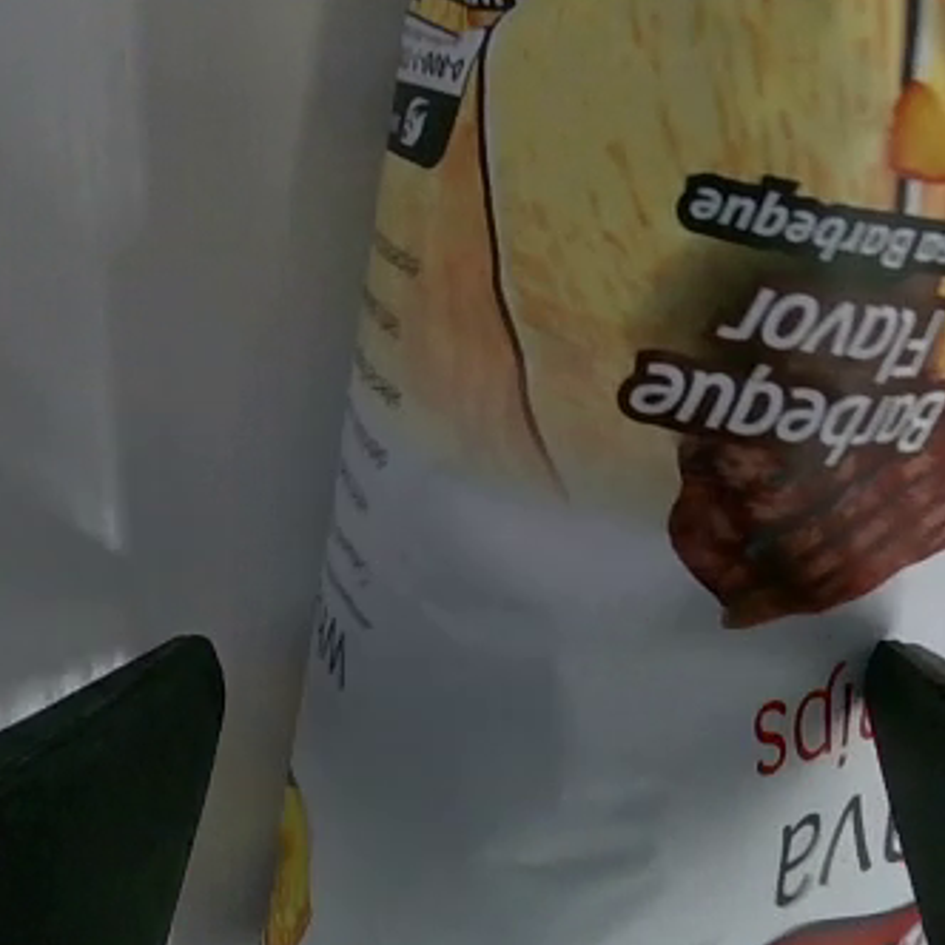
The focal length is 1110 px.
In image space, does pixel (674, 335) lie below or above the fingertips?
above
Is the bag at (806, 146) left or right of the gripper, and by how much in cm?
2.4 to the right
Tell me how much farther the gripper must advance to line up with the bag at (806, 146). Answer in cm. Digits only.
0.9
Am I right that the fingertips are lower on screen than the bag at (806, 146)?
yes
